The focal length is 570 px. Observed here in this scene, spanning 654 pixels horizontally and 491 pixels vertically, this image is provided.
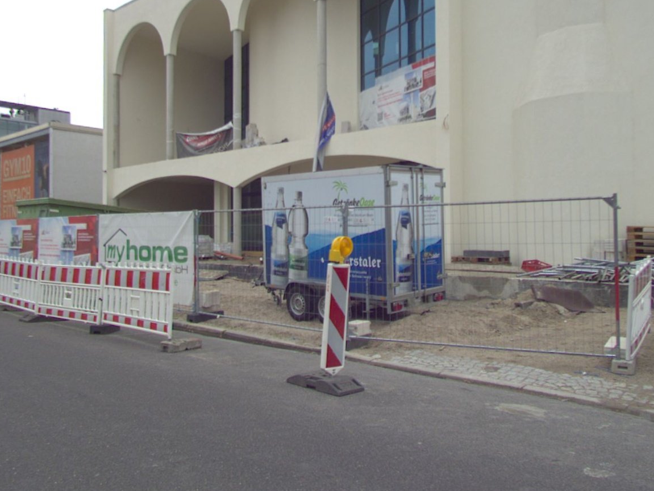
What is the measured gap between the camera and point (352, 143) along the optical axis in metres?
17.0

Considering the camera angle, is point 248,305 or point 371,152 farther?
point 371,152

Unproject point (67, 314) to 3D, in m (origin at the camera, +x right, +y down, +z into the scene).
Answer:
(-4.51, 1.16, 9.73)

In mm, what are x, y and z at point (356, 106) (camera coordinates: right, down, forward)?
(1017, -4620, 19281)

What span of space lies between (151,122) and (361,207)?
2219cm

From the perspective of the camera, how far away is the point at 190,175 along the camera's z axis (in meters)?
22.2

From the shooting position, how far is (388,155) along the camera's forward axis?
16.2 metres

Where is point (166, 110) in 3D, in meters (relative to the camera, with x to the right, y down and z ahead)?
(-8.11, -6.61, 28.10)

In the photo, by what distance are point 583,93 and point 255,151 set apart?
1090 cm

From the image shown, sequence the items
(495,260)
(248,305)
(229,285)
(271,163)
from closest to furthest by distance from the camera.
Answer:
(248,305)
(495,260)
(229,285)
(271,163)

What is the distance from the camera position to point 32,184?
31.6 meters

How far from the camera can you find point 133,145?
2669 centimetres

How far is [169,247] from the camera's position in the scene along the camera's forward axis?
1078cm

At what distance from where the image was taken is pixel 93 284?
9.27 meters

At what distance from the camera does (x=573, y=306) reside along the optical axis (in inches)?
399

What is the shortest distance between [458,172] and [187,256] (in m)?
7.90

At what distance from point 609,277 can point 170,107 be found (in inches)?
715

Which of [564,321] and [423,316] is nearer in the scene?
[564,321]

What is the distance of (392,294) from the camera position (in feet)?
29.8

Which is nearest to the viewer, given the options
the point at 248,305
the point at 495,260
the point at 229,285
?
the point at 248,305

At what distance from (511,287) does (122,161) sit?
20.4 m

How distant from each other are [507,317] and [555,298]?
1043 millimetres
